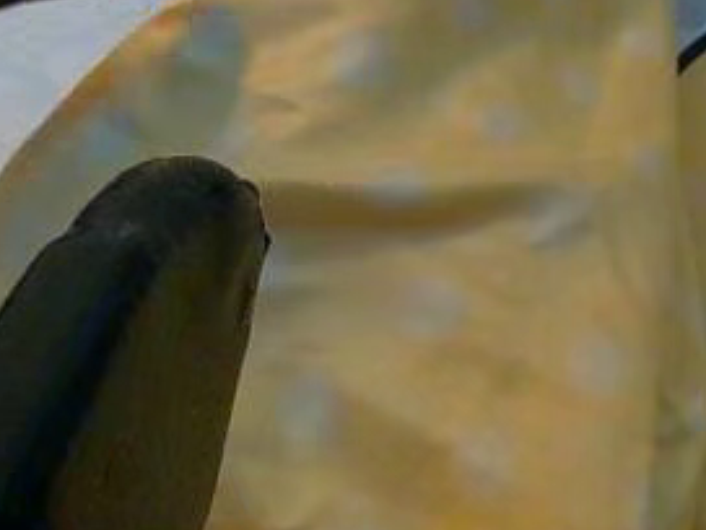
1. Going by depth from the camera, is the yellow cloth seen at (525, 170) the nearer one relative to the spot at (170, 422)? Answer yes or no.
No
